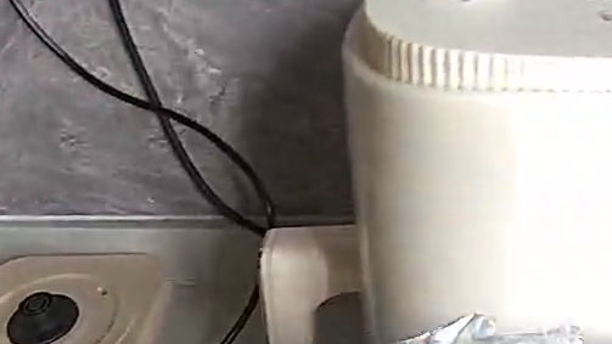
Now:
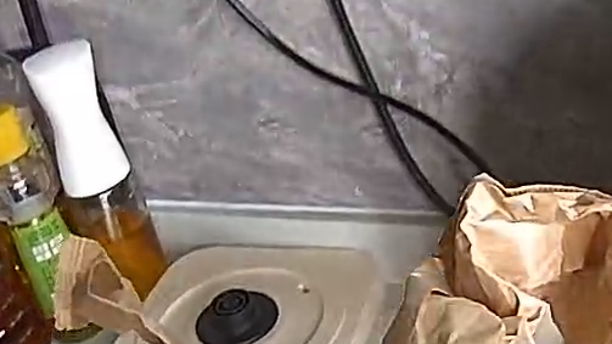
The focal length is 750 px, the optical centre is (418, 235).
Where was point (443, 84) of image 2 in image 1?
[217, 97]
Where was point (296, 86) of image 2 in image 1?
[91, 104]
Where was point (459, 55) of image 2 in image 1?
[230, 69]
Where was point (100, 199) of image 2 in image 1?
out of view
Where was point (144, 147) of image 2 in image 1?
out of view
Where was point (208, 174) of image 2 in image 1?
[18, 188]
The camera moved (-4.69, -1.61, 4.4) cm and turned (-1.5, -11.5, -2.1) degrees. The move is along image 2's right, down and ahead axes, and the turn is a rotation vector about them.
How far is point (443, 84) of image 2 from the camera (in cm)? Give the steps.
In image 1: (217, 97)
Lens distortion: too large to triangulate
Estimated depth ≈ 45.4 cm
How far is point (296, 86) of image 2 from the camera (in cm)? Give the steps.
In image 1: (91, 104)
Lens distortion: too large to triangulate
Estimated depth ≈ 48.4 cm
